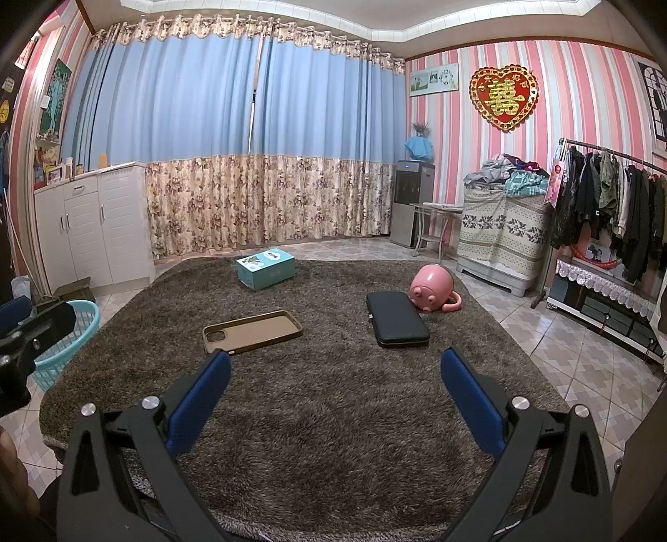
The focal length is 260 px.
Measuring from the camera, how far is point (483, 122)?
2.013 m

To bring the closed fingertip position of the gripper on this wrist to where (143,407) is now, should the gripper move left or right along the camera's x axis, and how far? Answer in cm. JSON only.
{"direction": "left", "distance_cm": 5.9}

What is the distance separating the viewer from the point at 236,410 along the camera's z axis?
0.232 metres

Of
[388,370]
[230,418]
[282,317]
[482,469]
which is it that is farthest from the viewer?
[282,317]

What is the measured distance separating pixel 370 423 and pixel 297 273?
0.404 meters

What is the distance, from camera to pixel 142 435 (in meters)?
0.044

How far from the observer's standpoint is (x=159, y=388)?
0.238m

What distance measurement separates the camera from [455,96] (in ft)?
7.144

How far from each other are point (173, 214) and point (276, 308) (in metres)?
2.179

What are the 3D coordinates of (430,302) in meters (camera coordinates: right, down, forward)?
(0.172, 0.049, 0.437)

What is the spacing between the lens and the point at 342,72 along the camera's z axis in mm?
2260

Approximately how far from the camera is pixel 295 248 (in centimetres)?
259.1

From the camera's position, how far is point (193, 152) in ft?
6.227

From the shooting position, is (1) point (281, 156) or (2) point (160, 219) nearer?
(2) point (160, 219)

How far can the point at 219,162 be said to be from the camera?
2063 millimetres

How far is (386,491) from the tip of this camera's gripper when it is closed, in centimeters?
15.4

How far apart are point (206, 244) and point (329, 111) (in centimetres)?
190.3

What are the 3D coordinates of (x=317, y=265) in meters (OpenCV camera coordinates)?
(-0.039, -0.022, 0.618)

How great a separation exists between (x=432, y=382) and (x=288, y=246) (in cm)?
249.8

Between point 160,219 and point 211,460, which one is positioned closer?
point 211,460

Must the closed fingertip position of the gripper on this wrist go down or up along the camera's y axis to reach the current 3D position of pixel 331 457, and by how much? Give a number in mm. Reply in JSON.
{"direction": "down", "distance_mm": 128}

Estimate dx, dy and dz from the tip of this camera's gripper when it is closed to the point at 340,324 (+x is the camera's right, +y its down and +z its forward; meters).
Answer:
(0.010, 0.044, 0.283)

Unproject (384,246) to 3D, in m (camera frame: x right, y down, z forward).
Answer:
(0.571, -0.325, 2.889)

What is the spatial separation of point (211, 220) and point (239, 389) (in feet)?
7.635

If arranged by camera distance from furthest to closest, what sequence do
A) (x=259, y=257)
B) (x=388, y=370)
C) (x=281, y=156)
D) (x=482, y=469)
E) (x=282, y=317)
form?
(x=281, y=156)
(x=259, y=257)
(x=282, y=317)
(x=388, y=370)
(x=482, y=469)

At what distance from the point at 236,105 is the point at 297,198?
118.1cm

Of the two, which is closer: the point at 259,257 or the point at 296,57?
the point at 259,257
